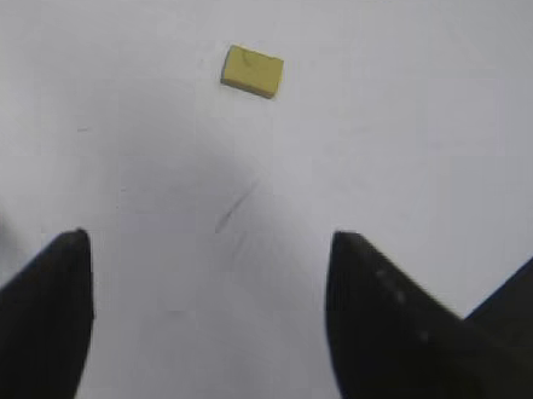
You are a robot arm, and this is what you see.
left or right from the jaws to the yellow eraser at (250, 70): Right.
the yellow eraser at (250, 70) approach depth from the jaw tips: 22.0 centimetres.
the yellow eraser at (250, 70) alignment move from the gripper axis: Right by 2.6 centimetres; down by 2.0 centimetres.
